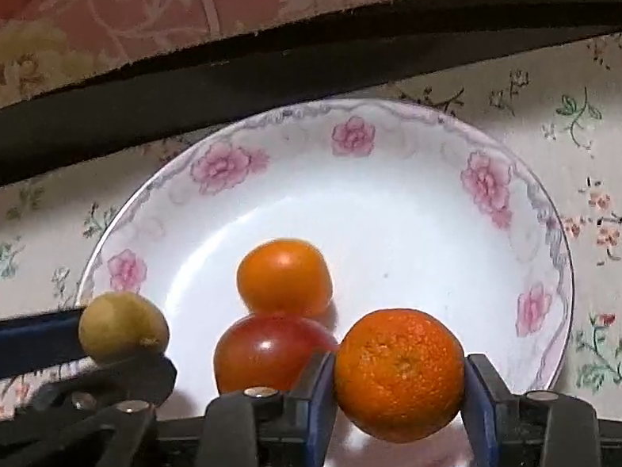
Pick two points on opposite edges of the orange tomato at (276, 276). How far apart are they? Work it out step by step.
Actual size ~ 3.4 cm
Opposite edges: (236, 273), (331, 281)
Size in the image = sqrt((331 - 236)**2 + (281 - 273)**2) = 95 px
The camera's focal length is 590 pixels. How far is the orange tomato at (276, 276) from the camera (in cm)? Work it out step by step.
Depth = focal length * actual size / size in the image = 590 * 3.4 / 95 = 21.1 cm
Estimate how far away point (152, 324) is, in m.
0.169
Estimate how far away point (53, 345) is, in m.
0.157
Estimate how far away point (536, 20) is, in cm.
26.6
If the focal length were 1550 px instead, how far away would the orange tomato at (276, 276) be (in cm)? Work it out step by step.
Depth = focal length * actual size / size in the image = 1550 * 3.4 / 95 = 55.5 cm
